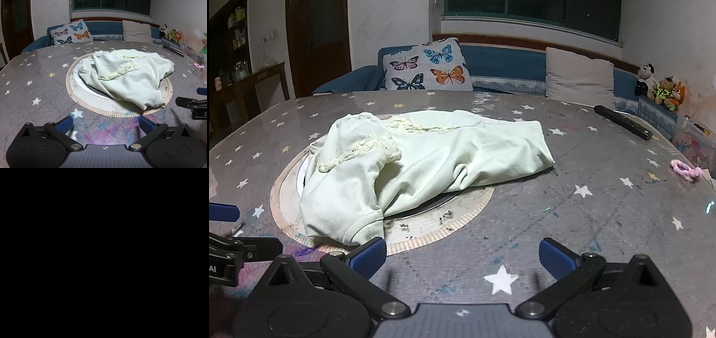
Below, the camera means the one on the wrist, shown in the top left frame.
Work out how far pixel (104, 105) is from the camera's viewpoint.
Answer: 19.9 centimetres
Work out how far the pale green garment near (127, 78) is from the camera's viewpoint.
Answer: 21.2 centimetres
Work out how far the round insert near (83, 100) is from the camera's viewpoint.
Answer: 20.8 centimetres
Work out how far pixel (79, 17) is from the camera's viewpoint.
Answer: 198.6 centimetres
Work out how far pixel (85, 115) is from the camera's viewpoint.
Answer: 17.7 centimetres
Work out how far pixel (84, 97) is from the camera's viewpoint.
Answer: 21.6 centimetres
